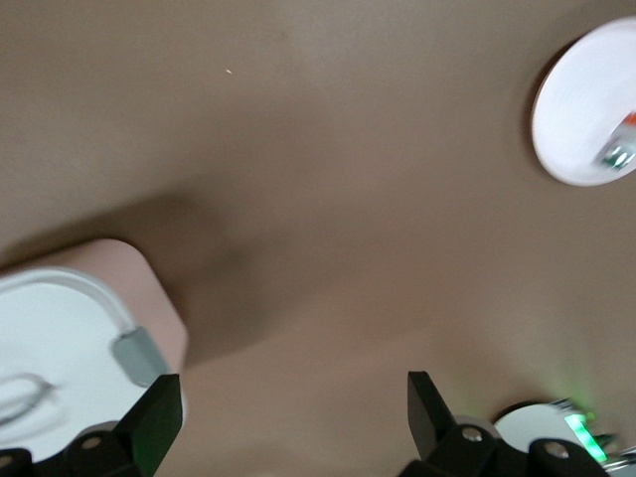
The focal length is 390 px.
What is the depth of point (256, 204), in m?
0.484
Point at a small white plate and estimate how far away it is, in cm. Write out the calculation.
Location: (586, 96)
Edge pixels: (583, 37), (583, 185)
Span in pixels = 185 - 37 = 148 px
Real span: about 17.6 cm
Distance from the camera = focal length * real span / span in pixels = 390 * 17.6 / 148 = 46.4 cm
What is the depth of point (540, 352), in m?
0.621
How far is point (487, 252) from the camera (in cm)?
53.8
